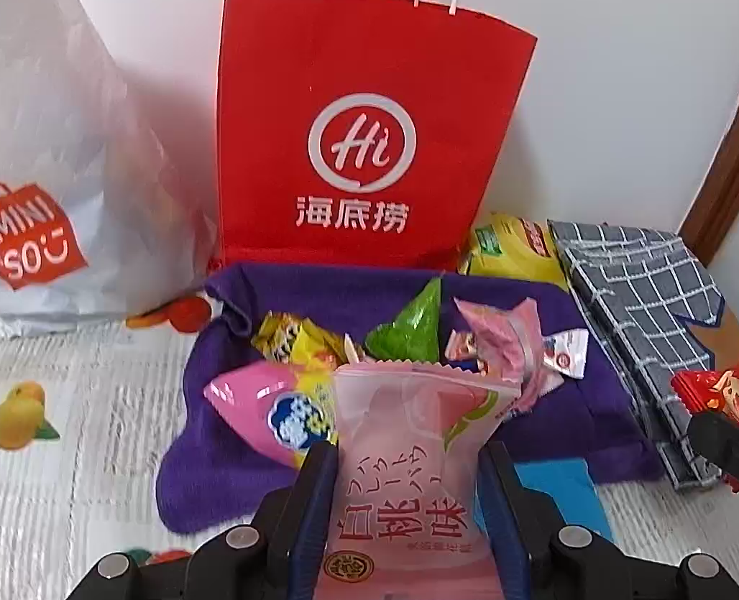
Of the two, the spot at pixel (717, 57) and the spot at pixel (142, 498), the one nearest the camera is the spot at pixel (142, 498).
From the look of it, the spot at pixel (647, 356) is 0.34 m from the camera.
From the look of it, the spot at pixel (195, 174) is 0.43 m from the camera.
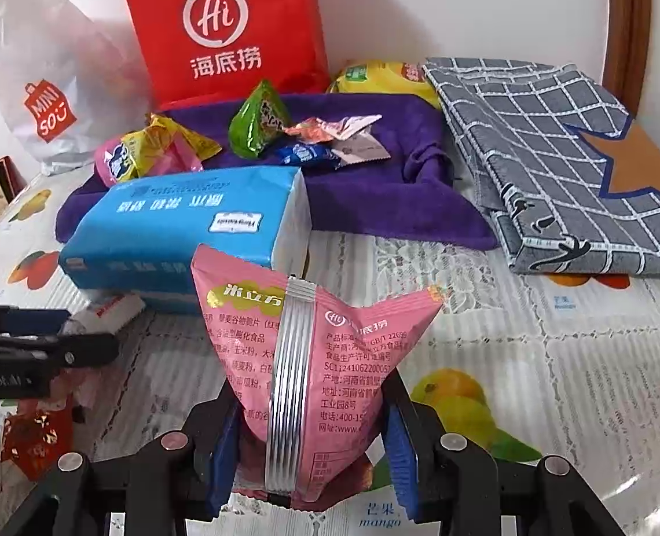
Of the two, the spot at pixel (245, 514) and the spot at pixel (63, 28), the one nearest the camera is the spot at pixel (245, 514).
From the look of it, the spot at pixel (410, 465) is 0.07 m from the camera.
From the look of it, the spot at pixel (455, 14) is 0.39 m from the camera.
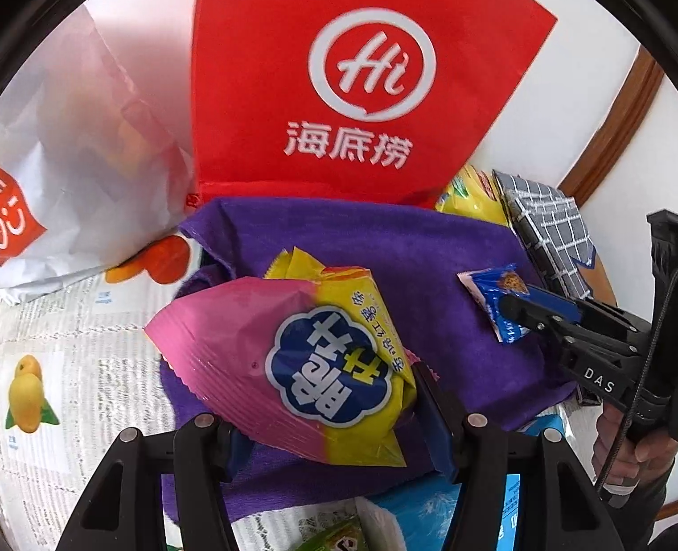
Of the two, the spot at pixel (214, 104) and the spot at pixel (288, 153), the one nearest the camera is the spot at pixel (214, 104).
From the look of it, the spot at pixel (454, 489) is 0.10 m from the camera.
From the look of it, the spot at pixel (544, 383) is 0.20 m from the camera.
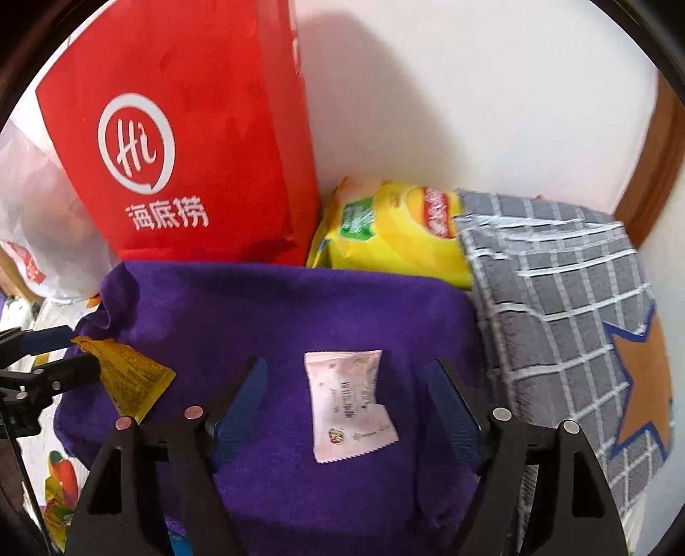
Of the two, the spot at pixel (192, 314) and the spot at pixel (208, 391), the one nearest the camera is the spot at pixel (208, 391).
From the look of it, the spot at pixel (151, 335) is 0.20 m from the camera.
From the look of it, the spot at pixel (195, 342) is 0.19 m from the camera.
